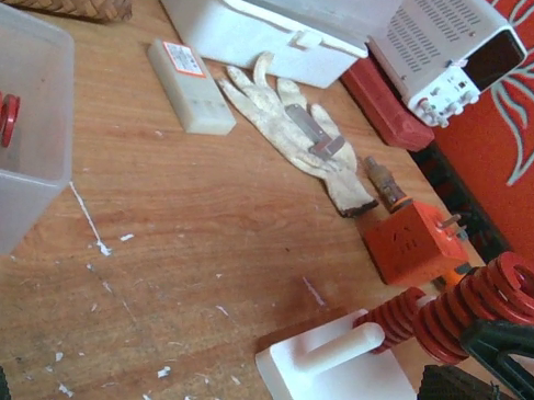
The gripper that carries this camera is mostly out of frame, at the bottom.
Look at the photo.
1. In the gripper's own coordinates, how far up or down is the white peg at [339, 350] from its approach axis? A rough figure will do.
down 9 centimeters
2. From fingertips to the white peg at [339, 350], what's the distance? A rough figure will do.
17 centimeters
